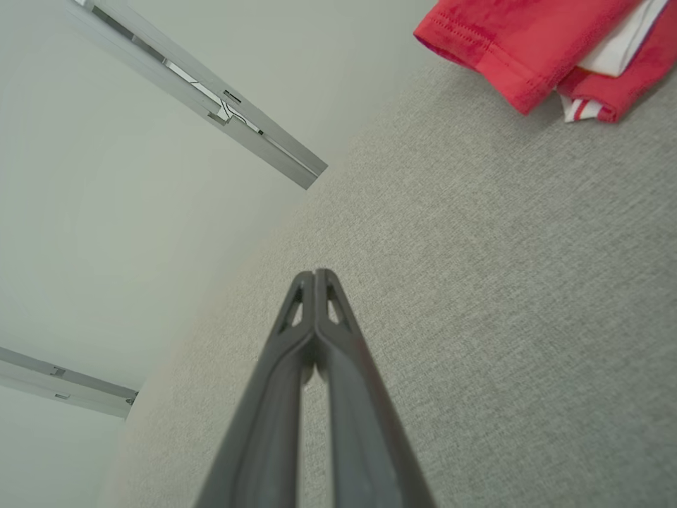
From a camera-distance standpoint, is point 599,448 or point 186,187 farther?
point 186,187

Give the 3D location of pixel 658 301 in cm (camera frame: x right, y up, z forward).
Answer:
(11.5, -1.7, 13.3)

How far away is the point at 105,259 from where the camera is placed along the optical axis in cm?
81.0

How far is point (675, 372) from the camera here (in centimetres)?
12.2

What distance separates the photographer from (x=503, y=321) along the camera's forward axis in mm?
169

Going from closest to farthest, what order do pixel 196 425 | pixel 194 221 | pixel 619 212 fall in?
pixel 619 212 → pixel 196 425 → pixel 194 221

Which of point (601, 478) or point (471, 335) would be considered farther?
point (471, 335)

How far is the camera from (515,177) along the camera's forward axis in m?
0.200

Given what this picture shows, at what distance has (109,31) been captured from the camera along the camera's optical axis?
0.519m

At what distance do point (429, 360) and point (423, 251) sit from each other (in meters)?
0.068

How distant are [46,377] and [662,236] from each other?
1.385 meters

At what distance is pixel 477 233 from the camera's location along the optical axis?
201mm

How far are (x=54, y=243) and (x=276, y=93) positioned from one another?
2.057ft

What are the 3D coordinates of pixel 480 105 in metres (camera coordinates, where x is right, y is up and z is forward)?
(0.099, 0.104, 0.252)

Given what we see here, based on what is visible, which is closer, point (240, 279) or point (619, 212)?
point (619, 212)

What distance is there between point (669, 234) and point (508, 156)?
91 mm

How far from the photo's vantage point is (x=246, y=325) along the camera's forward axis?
36.0cm

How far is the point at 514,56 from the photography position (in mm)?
207

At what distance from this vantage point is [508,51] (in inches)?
8.39

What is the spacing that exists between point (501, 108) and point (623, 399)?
180mm

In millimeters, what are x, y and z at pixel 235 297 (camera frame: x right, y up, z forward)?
(-130, -56, 434)

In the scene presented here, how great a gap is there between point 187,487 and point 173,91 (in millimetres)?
618

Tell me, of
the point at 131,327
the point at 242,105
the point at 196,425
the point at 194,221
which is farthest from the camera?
the point at 131,327
